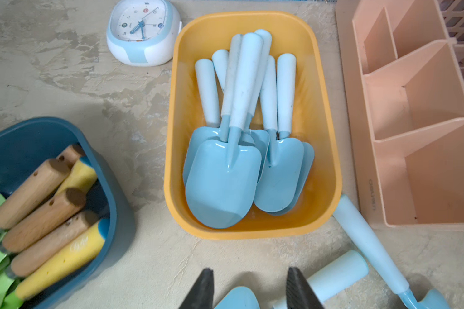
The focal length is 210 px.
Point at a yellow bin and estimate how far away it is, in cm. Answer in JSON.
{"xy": [206, 34], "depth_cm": 26.9}
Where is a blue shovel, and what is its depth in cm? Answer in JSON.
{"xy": [225, 168], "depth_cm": 22.9}
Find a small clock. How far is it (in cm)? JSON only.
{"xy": [144, 26], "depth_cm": 30.1}
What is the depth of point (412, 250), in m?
0.242
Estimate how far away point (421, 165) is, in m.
0.237
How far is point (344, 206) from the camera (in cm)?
23.1
